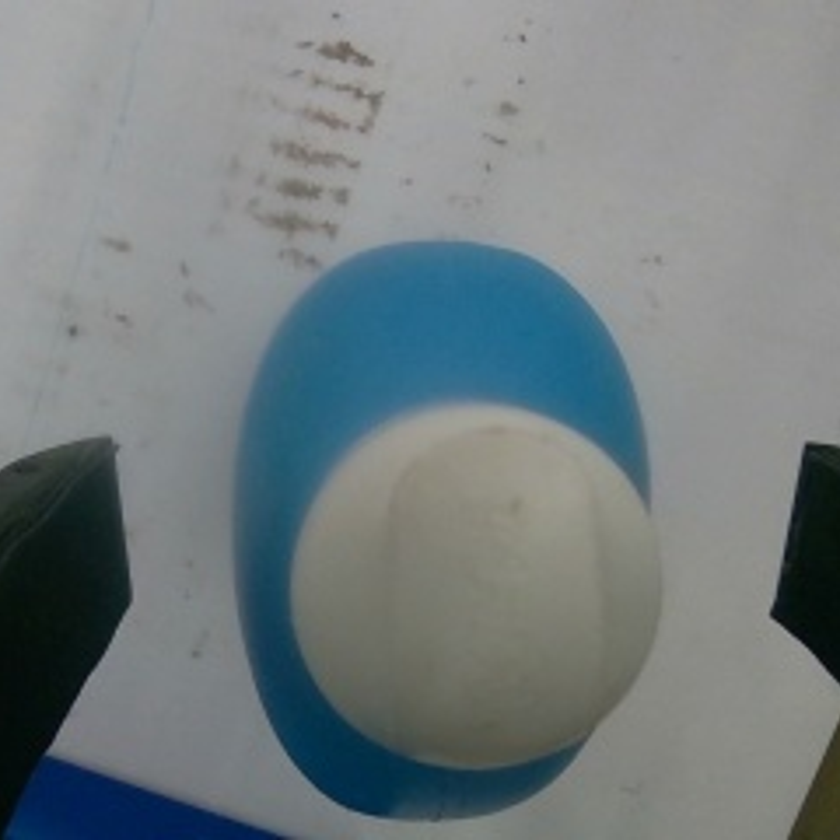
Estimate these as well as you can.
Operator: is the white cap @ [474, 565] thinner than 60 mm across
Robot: yep
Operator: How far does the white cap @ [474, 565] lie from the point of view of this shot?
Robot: It's roughly 6 cm from the lens.
